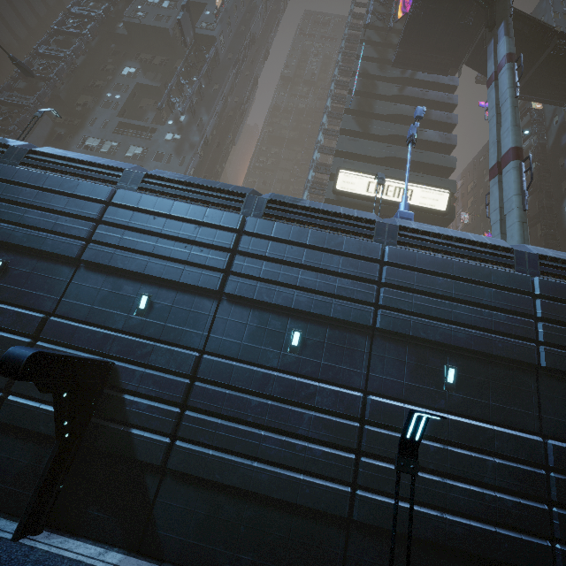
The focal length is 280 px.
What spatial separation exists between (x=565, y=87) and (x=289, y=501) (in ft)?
137

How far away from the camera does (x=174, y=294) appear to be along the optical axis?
36.5 feet

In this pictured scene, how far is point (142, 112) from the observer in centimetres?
3553

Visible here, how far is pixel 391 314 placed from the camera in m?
10.7

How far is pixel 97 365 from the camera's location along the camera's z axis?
9.12 metres

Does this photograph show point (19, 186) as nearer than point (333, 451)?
No

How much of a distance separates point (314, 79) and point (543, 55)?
181 ft

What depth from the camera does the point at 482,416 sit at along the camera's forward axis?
32.0ft

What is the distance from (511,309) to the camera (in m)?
10.9

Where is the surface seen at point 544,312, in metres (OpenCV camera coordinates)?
(10.02, 1.14, 10.85)

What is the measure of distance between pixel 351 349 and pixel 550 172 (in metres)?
35.3

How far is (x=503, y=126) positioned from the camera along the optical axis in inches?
737

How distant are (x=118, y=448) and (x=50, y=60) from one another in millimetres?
45672

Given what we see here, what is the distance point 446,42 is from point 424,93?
4.40 metres

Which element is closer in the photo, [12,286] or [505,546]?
[505,546]

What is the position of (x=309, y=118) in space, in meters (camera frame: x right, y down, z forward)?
(6.53, -39.92, 68.50)

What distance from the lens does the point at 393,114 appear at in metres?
30.4

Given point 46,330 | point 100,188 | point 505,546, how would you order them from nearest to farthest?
point 505,546 < point 46,330 < point 100,188

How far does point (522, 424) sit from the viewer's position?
31.8 feet

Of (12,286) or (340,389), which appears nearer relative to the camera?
(340,389)

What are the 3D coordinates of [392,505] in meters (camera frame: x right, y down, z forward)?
(3.35, 6.82, 8.67)

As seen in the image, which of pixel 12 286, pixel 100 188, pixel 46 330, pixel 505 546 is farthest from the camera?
pixel 100 188

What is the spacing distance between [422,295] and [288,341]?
5.54 m
